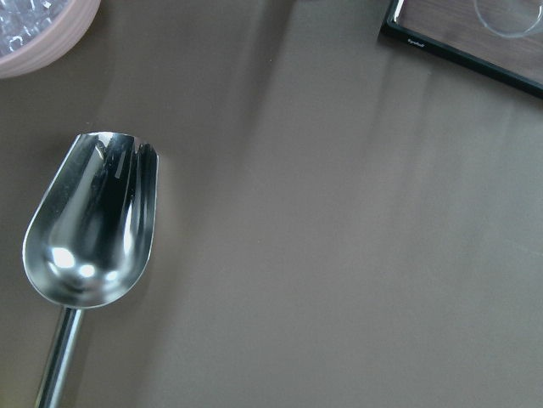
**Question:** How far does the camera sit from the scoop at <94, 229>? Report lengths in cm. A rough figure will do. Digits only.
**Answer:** 32

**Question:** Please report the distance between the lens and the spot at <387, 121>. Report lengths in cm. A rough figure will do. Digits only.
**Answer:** 36

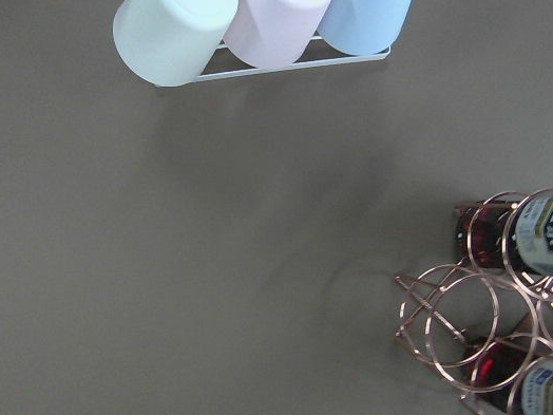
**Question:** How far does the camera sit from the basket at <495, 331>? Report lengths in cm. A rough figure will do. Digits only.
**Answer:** 42

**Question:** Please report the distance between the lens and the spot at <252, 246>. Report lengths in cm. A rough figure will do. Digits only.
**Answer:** 42

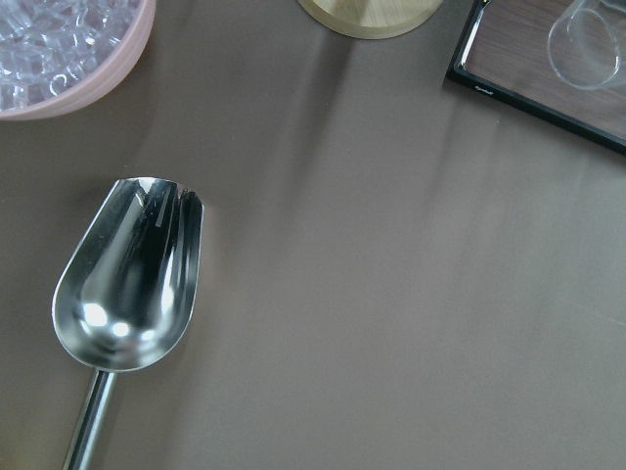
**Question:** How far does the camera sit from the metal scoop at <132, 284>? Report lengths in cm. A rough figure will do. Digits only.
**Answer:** 34

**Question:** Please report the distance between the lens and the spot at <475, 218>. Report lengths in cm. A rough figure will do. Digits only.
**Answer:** 38

